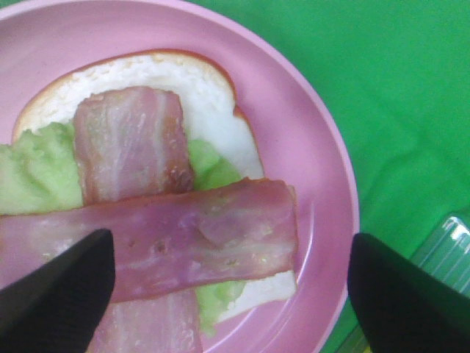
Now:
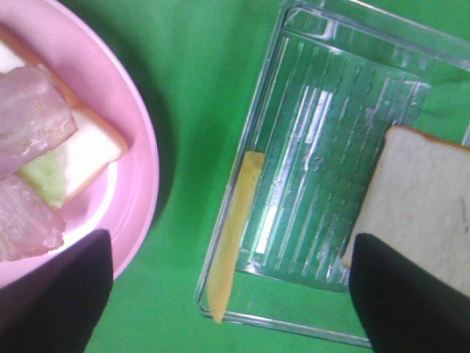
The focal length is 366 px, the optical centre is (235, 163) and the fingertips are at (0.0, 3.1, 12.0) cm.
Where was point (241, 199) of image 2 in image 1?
out of view
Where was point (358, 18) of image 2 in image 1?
out of view
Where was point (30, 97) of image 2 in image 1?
[264, 216]
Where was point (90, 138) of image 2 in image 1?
[283, 280]
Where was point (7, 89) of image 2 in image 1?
[247, 199]
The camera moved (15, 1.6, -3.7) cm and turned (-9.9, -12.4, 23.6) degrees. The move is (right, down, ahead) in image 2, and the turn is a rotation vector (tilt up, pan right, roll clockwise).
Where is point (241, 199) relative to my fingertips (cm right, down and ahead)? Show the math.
Same point in image 1: out of view, so can't triangulate
Depth: about 18.0 cm
Right of the camera = (x - centre x) * depth / focal length = (241 - 235) * 18.0 / 366 = 0.3 cm
Down from the camera = (y - centre y) * depth / focal length = (199 - 163) * 18.0 / 366 = 1.8 cm
From the fingertips = (right, down, depth) - fingertips = (0.3, 1.8, 18.0) - (0.0, 3.1, 12.0) = (0.3, -1.3, 6.0) cm
Between the fingers? no
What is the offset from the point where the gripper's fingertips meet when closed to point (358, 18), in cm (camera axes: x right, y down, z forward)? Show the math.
Same point in image 1: out of view, so can't triangulate
Depth: about 22.9 cm
Right of the camera: about 7.6 cm
Down from the camera: about -8.9 cm
From the fingertips = (right, down, depth) - fingertips = (7.6, -8.9, 22.9) - (0.0, 3.1, 12.0) = (7.6, -12.0, 10.9) cm
Between the fingers? no
